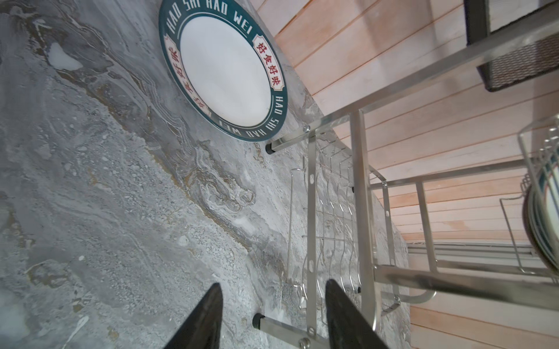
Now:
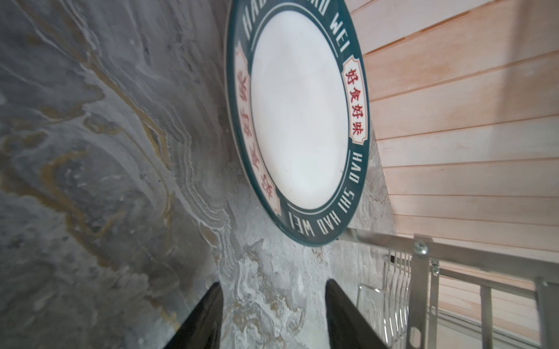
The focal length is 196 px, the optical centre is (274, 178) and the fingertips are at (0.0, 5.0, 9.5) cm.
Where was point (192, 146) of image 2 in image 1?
[155, 86]
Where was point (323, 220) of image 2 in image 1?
[252, 132]
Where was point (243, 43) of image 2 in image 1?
[170, 34]
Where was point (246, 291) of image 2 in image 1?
[203, 165]
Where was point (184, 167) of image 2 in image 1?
[153, 95]
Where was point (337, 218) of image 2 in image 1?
[264, 132]
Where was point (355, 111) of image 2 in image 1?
[271, 70]
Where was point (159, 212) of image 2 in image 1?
[144, 113]
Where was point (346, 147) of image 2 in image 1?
[270, 94]
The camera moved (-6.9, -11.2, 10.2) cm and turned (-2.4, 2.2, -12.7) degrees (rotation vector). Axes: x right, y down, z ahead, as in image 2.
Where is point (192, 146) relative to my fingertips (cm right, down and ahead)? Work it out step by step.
Match in image 1: (155, 86)
Lens distortion: small, but non-square pixels can throw off triangulation
Depth ≈ 9.8 cm
Right of the camera = (x - centre x) * depth / focal length = (192 - 274) * 9.8 / 196 = -4.1 cm
Down from the camera = (y - centre y) * depth / focal length = (146 - 178) * 9.8 / 196 = -1.6 cm
Offset = (right, down, depth) - fingertips = (-4.1, -1.6, 9.8) - (0.0, 5.0, 9.5) = (-4.1, -6.6, 0.3) cm
Between the fingers? no
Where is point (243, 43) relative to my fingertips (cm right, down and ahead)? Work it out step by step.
Match in image 1: (170, 34)
Lens distortion: small
Without the rotation = (170, 34) rotated by (2.4, -2.2, 12.7) degrees = (194, -3)
Shift in x = 194 - 243 = -49 px
Pixels from centre = 194 - 274 = -80 px
Depth = (focal length * move right - pixels from centre * move ahead) / shift = (196 * (-6.9) - (-80) * 10.2) / (-49) = (-1352.4 - (-816)) / (-49) = -536.4 / (-49) = 10.9 cm
Right of the camera ≈ -1.7 cm
Down from the camera ≈ -7.1 cm
Offset = (right, down, depth) - fingertips = (-1.7, -7.1, 10.9) - (0.0, 5.0, 9.5) = (-1.7, -12.1, 1.4) cm
Between the fingers? no
